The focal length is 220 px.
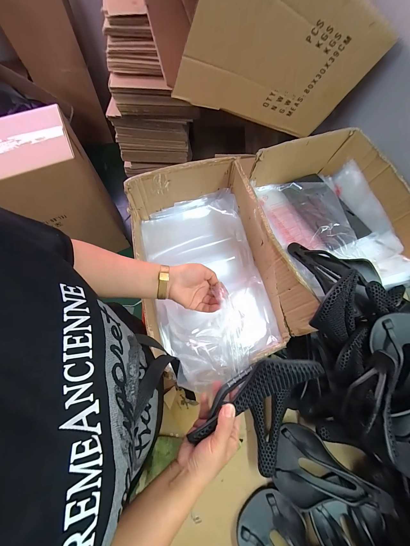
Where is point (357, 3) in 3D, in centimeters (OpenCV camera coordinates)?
(31.5, -55.5, 44.7)

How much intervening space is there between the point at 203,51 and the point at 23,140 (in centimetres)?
70.0

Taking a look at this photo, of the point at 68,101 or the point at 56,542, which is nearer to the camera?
the point at 56,542

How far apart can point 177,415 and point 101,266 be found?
0.40m

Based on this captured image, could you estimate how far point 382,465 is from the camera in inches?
18.87

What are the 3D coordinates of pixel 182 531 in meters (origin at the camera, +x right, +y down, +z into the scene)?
(-0.046, 0.538, 0.452)

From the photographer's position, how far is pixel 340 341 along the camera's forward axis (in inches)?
16.73

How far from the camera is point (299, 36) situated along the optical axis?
474mm

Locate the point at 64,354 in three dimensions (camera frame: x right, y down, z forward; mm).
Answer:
(-123, 72, 190)

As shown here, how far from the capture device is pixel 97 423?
0.19 meters

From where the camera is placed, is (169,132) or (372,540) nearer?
(372,540)

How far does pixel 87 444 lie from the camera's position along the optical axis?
17.0cm

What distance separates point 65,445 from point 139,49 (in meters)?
0.95

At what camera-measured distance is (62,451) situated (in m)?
0.16

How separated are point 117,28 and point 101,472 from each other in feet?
3.27

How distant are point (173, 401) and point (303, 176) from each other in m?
0.73

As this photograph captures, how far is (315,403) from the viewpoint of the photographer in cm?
49.9

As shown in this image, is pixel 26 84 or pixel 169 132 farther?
pixel 26 84

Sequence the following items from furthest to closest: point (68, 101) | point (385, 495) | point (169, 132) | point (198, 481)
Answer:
point (68, 101), point (169, 132), point (385, 495), point (198, 481)

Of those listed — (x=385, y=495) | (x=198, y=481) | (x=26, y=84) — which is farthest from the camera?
(x=26, y=84)

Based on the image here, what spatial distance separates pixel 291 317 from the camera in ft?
1.53

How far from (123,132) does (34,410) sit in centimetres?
92.9

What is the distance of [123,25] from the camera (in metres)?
0.62
